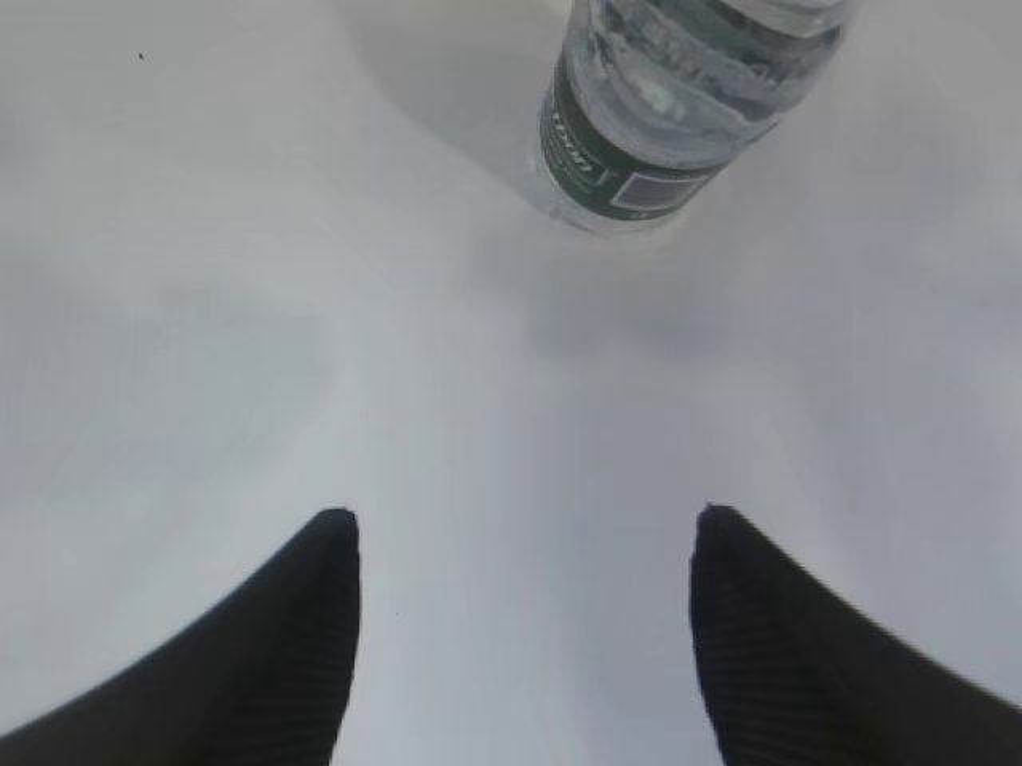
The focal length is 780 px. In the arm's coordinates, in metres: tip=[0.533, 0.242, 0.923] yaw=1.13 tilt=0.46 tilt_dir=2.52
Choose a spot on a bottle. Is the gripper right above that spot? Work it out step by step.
Bottle: pixel (665, 86)
Spot straight below the gripper: (480, 488)
Gap right in the picture ~ 0.033 m
Gap up in the picture ~ 0.093 m
Picture right, in the arm's axes = (cos(yaw), sin(yaw)) = (cos(1.13), sin(1.13)) = (0.427, 0.904)
Picture up, in the arm's axes = (-sin(yaw), cos(yaw)) = (-0.904, 0.427)
Move = gap right * picture right + gap up * picture up = 0.033 * (0.427, 0.904) + 0.093 * (-0.904, 0.427) = (-0.070, 0.070) m
Target = tip + move = (0.533, 0.242) + (-0.070, 0.070) = (0.463, 0.312) m
Length of the move = sqrt((-0.070)**2 + 0.070**2) = 0.099 m
Lined up (within 0.02 m)? 0.099 >= 0.02, so no
